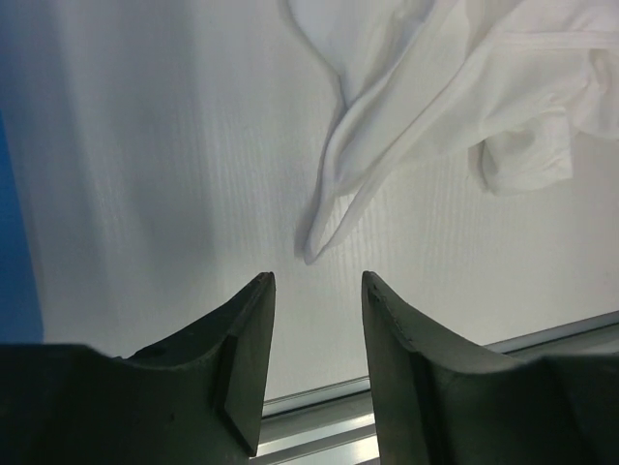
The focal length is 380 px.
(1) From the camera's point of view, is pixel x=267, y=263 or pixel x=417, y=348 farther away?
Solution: pixel x=267, y=263
